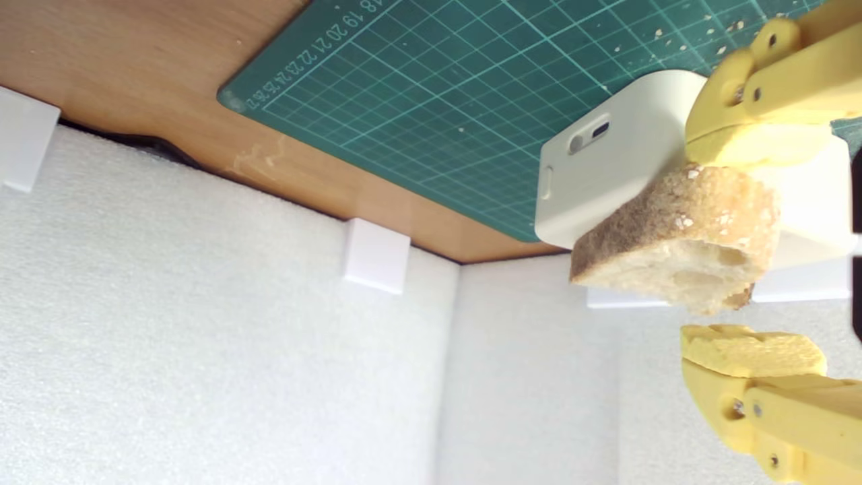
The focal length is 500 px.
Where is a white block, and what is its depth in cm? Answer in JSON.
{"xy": [378, 246], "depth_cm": 55.0}
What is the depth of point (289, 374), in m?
0.475
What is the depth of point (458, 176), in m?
0.388
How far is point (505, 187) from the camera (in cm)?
39.4
